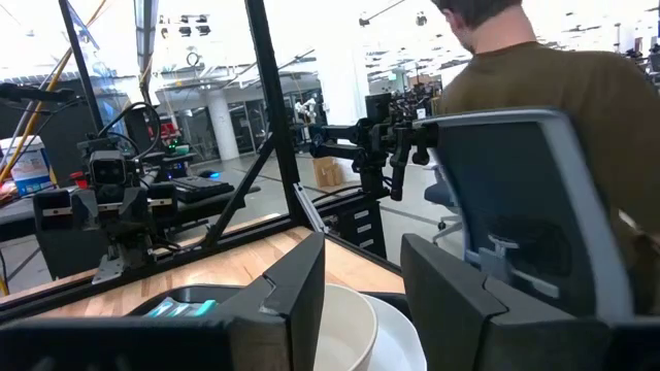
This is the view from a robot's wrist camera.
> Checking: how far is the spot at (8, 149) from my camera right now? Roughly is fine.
110 centimetres.
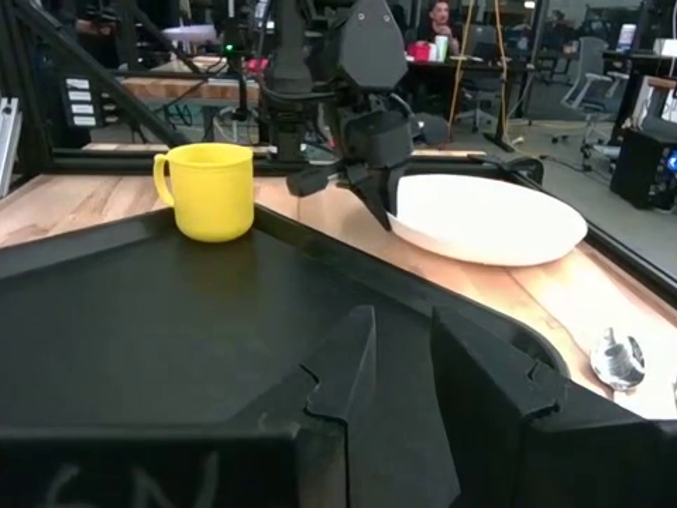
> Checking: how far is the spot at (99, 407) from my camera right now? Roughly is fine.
30 centimetres.
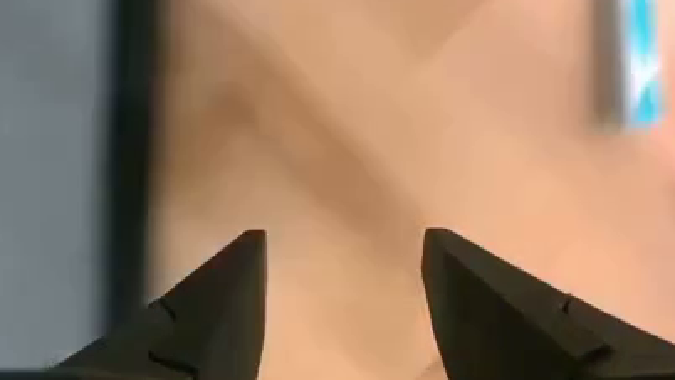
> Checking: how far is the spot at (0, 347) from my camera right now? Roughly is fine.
18 centimetres.
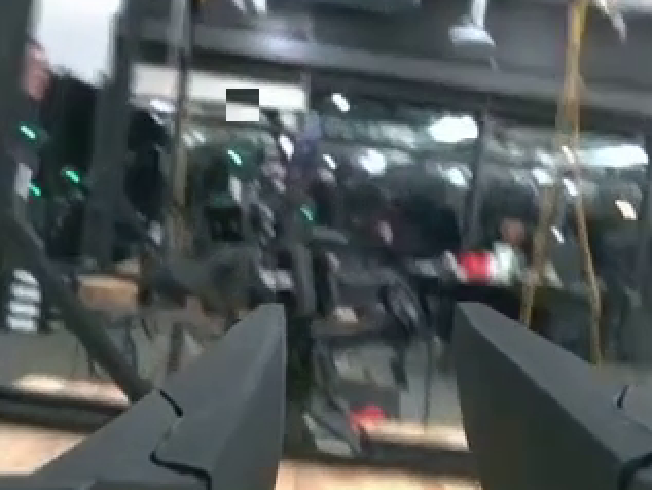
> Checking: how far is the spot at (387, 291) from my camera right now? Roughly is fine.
89 centimetres.
